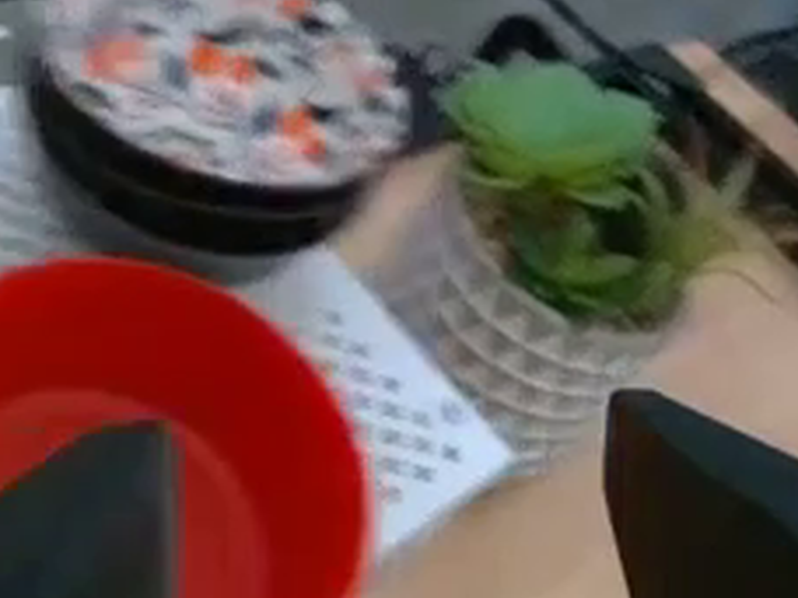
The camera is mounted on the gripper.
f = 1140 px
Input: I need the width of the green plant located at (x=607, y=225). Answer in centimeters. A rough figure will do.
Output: 12
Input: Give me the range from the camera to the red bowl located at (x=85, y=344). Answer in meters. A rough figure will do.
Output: 0.31
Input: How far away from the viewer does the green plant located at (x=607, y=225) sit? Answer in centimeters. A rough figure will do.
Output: 49
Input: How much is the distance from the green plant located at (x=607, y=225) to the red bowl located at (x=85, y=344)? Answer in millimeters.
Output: 268
